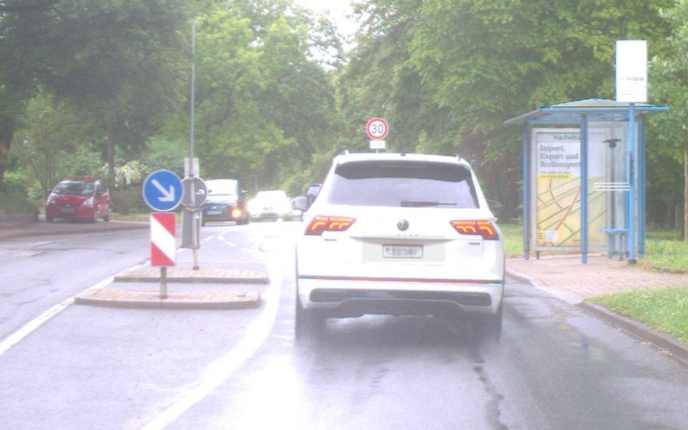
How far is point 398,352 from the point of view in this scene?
18070 millimetres

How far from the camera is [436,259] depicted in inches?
712

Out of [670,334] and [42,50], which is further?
[42,50]

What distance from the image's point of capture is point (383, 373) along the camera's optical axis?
18135mm

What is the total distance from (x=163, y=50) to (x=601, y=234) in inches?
1389

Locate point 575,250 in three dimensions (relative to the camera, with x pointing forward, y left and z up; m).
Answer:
(36.12, -3.80, -0.57)

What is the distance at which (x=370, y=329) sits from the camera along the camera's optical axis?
59.5 ft

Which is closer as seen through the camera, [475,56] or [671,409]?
[671,409]

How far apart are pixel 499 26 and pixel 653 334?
28.0 m

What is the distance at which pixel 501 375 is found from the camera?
18.0 m

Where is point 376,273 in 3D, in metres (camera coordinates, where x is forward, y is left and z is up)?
(18.08, -0.27, -0.48)

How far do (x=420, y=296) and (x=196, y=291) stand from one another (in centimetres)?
725

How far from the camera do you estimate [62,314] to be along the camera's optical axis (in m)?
21.9

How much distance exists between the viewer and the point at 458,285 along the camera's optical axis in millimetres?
18014

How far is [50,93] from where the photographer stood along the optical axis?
247 feet

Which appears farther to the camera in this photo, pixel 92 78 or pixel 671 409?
pixel 92 78

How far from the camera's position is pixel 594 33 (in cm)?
4777

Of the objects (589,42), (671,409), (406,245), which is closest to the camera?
(671,409)

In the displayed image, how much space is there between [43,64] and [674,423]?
63162 mm

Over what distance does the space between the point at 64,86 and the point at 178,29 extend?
1107 cm

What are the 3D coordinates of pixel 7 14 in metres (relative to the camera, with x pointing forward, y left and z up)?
(69.86, 10.56, 6.26)

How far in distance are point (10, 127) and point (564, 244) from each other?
3013 cm

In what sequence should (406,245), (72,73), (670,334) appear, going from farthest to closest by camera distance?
(72,73) > (670,334) > (406,245)
